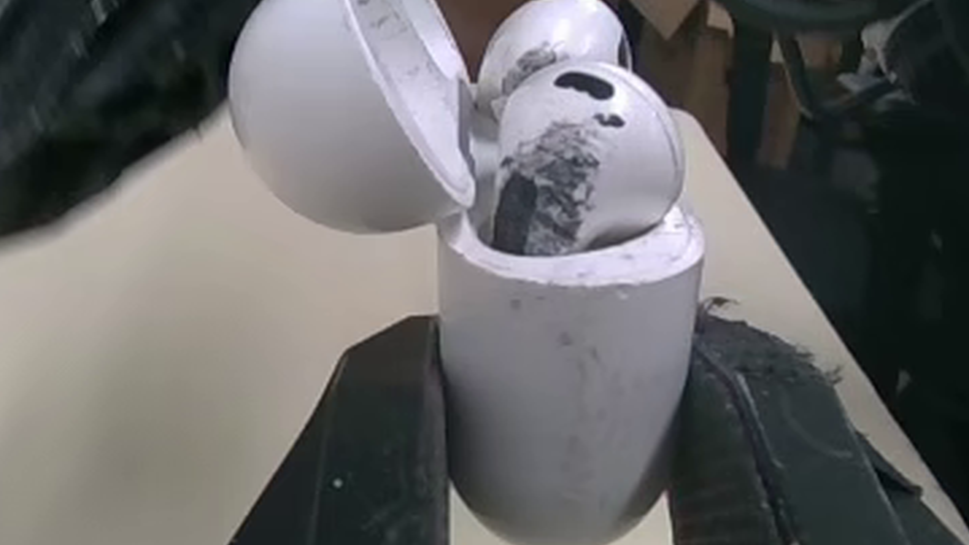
- Do you know how wide the white earbud at 589,149 is (centimetres)? Format: JSON
- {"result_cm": 1.3}
- What depth does the camera see the white earbud at 589,149 at (centimetres)? Format: JSON
- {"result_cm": 7.7}
